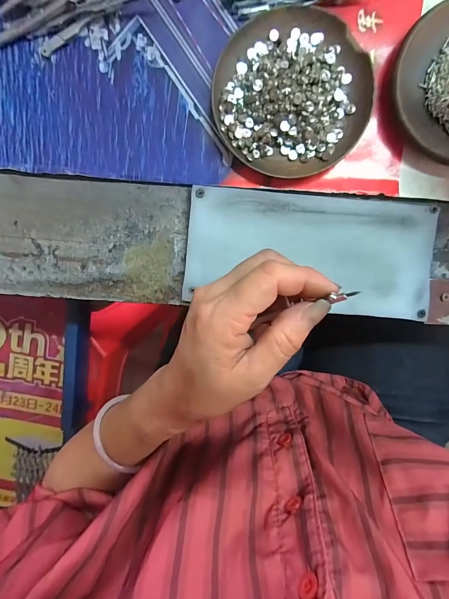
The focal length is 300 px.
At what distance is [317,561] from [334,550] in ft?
0.05

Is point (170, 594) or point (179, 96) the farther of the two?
point (179, 96)

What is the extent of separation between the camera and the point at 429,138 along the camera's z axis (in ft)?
0.73

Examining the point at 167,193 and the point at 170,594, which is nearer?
the point at 170,594

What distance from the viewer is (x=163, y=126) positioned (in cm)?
23.9

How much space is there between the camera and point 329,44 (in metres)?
0.21

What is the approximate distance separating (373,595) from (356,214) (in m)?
0.23

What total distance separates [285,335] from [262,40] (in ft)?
0.71

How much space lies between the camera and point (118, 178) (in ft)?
0.80

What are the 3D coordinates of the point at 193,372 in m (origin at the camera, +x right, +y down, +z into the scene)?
(-0.017, 0.040, 0.170)

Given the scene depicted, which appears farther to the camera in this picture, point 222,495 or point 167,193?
point 167,193

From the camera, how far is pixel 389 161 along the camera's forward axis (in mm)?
236

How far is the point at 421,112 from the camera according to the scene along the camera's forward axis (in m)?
0.22

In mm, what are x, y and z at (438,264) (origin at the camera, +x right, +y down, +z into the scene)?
(178, -30, 248)

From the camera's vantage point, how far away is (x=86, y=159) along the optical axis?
0.801ft

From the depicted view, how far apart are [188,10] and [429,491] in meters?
0.38

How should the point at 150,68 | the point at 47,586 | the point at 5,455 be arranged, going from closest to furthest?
the point at 47,586
the point at 150,68
the point at 5,455

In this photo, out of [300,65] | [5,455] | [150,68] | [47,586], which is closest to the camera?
[47,586]

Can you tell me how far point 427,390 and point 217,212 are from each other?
12.36 inches

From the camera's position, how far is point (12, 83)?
9.43 inches

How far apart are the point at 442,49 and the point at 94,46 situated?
0.865 ft

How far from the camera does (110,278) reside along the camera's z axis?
0.26 m

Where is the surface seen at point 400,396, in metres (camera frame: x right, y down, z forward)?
(0.200, 0.109, 0.345)
